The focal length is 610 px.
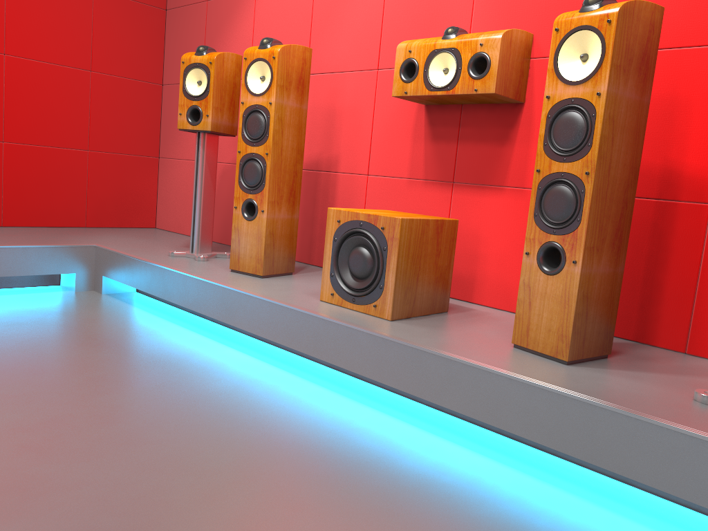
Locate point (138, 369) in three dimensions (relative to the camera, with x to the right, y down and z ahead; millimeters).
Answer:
(-750, 363, 2136)

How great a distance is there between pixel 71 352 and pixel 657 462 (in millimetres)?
1935

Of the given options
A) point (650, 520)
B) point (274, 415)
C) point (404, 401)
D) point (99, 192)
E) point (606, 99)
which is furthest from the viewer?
point (99, 192)

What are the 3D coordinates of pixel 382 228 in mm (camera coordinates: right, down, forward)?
(99, -128, 2119)

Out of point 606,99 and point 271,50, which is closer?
point 606,99

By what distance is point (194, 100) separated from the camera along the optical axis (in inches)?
119

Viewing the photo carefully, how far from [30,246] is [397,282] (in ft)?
6.56

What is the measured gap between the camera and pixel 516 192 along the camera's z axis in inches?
96.4

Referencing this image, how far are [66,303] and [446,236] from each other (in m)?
1.91

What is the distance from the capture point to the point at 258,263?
2.74 m

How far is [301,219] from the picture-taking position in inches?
131

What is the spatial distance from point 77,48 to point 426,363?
324cm

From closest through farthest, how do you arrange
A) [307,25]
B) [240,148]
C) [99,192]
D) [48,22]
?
[240,148], [307,25], [48,22], [99,192]

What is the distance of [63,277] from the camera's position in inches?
132

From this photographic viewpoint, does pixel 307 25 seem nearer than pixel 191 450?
No

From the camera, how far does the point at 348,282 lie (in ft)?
7.39

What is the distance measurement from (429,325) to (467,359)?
0.40 metres

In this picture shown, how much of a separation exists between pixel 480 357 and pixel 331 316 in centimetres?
57

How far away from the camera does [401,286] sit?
2133 millimetres

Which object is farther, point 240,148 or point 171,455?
point 240,148

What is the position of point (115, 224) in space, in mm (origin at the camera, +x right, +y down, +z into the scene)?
(-1628, -280, 4177)

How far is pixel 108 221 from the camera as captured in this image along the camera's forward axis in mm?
4144

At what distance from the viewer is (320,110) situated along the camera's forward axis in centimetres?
320
